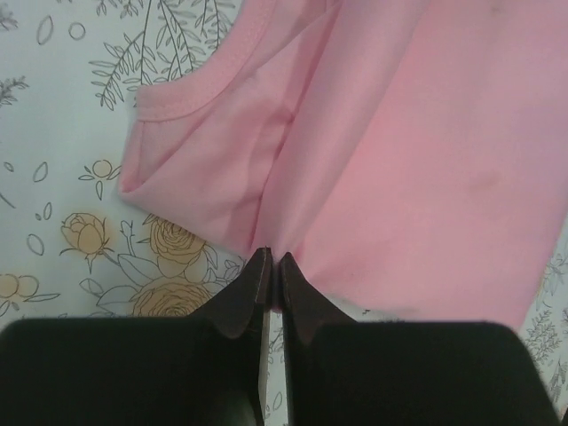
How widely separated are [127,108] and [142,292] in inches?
3.29

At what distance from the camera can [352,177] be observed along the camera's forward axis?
161 millimetres

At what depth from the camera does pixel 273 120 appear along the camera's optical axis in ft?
0.514

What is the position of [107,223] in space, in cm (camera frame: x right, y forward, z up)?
(-7.5, 15.4, -0.3)

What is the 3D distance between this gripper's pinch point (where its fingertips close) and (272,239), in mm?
8

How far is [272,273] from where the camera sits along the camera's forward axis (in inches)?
4.74

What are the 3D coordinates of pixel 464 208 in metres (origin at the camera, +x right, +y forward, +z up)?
(0.097, 0.178, 0.004)

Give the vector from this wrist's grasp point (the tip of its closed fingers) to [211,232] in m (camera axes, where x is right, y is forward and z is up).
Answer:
(-0.029, 0.014, 0.011)

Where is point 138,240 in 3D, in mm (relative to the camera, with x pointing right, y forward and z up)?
(-63, 159, -11)

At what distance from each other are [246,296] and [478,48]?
16.2 cm

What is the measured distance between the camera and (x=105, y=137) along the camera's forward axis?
0.148m

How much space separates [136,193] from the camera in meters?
0.149

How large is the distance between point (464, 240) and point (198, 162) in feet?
0.461

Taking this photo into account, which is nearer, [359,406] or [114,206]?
[359,406]

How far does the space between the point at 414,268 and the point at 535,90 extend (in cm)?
11.0

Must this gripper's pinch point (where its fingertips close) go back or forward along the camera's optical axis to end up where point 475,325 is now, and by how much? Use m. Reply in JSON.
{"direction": "back", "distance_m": 0.116}

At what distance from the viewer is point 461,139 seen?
0.560ft

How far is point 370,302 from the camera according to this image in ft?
0.581

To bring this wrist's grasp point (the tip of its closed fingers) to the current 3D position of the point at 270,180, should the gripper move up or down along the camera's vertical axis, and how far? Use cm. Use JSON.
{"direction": "up", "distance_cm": 3.4}

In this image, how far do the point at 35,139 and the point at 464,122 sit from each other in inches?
7.62

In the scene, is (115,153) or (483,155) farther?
(483,155)

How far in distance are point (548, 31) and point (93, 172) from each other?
22.8 cm

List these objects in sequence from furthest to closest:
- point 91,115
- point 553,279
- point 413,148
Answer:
point 553,279 → point 413,148 → point 91,115

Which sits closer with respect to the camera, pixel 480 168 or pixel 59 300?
pixel 59 300

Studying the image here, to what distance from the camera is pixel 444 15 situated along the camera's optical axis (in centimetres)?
16.0

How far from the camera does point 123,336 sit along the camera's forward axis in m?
0.032

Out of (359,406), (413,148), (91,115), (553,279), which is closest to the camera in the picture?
(359,406)
